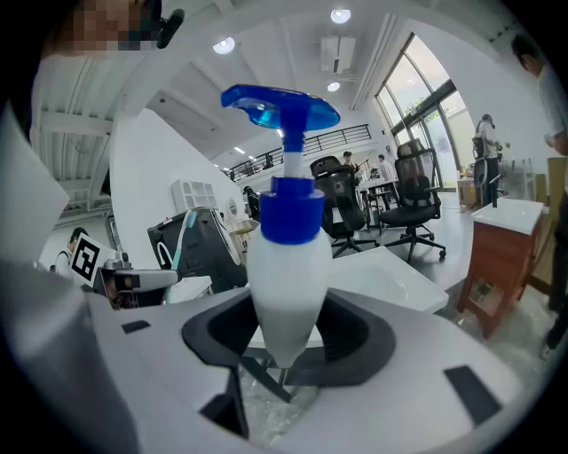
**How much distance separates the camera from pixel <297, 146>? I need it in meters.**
About 0.06 m.

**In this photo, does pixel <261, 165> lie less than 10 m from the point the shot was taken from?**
Yes.

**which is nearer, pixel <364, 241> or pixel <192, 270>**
Pixel <192, 270>.

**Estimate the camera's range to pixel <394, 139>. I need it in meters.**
About 3.83 m.

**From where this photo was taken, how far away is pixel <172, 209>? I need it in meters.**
About 2.04 m.

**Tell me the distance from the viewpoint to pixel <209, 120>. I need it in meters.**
About 4.65 m.

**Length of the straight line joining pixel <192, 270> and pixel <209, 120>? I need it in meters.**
About 6.76 m.

